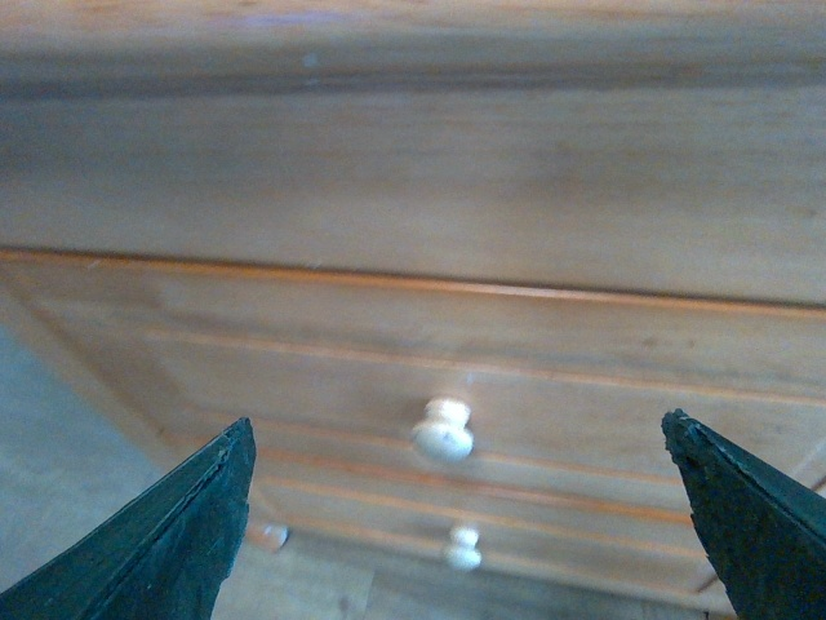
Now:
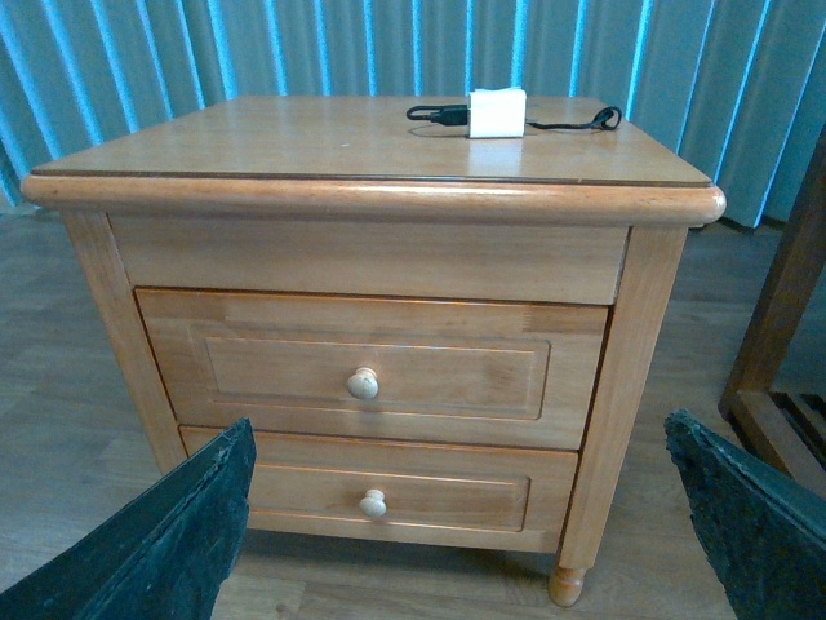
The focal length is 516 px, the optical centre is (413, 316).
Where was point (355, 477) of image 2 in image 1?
[433, 515]
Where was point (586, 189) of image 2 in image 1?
out of view
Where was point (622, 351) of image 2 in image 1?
out of view
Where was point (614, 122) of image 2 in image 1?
out of view
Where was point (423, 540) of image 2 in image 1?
[536, 577]
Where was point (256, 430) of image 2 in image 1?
[271, 450]
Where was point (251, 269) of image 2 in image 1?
[170, 218]
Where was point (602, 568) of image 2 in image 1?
hidden
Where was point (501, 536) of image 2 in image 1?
[661, 592]
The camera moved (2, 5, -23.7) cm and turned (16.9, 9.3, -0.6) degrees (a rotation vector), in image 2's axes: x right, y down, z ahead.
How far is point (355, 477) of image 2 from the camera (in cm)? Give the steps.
Match in image 1: (433, 515)
Lens distortion: small
Corrected for the turn = (433, 515) rotated by (-16.9, -9.3, 0.6) degrees = (341, 722)
Parallax in y = 722 - 477 = 245 px
Pixels from centre = 722 - 316 = 406 px
Depth = (focal length · move down - pixels from centre · move ahead) / parallax = (516 · 5 - 406 · (-23.7)) / 245 = (2580 - (-9622.2)) / 245 = 12202.2 / 245 = 49.8 cm
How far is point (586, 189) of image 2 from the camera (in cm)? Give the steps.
Match in image 1: out of view, so can't triangulate
Depth by eye ≈ 32.3 cm
